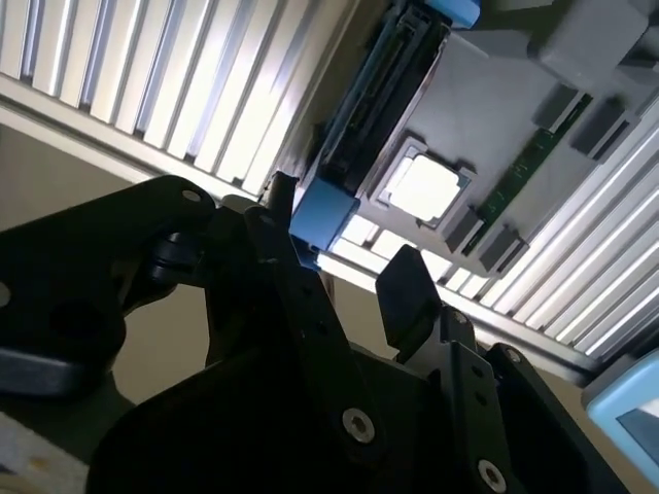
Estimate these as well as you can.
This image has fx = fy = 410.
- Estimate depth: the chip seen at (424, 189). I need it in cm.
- 30.0 centimetres
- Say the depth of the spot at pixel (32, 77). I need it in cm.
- 28.7 centimetres
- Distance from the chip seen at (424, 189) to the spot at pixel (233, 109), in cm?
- 15.1 centimetres
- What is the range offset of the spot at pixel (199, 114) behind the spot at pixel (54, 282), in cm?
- 23.0 centimetres
